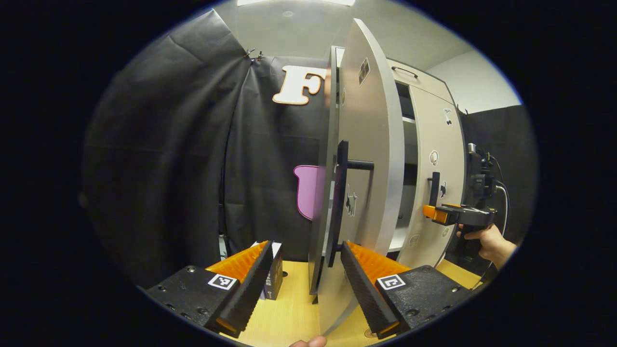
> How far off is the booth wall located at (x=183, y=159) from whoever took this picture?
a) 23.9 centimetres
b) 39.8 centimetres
b
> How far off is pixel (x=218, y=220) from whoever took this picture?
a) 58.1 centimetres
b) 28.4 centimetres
a
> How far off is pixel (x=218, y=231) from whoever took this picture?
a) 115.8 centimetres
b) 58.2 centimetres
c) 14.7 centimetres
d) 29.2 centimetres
b
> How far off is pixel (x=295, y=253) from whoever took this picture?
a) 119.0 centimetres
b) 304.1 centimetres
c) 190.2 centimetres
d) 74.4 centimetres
d
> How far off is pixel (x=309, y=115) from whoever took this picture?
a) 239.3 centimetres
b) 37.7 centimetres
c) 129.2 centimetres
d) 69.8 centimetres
d
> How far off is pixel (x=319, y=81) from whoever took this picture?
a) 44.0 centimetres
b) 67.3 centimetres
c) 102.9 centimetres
b
